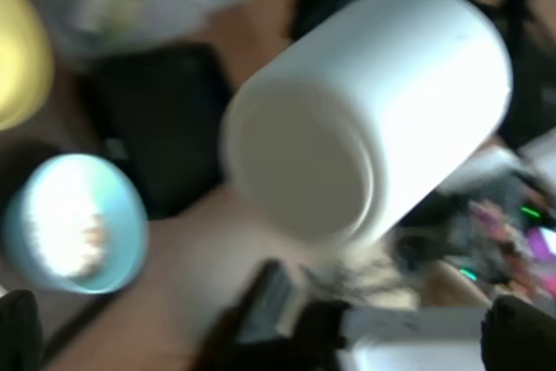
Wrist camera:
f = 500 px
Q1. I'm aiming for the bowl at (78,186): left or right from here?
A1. Left for the bowl at (78,186).

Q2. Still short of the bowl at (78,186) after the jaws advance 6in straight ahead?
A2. yes

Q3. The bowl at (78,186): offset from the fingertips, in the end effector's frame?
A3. Shift 6.5in to the left, 6.2in down and 12.2in forward.

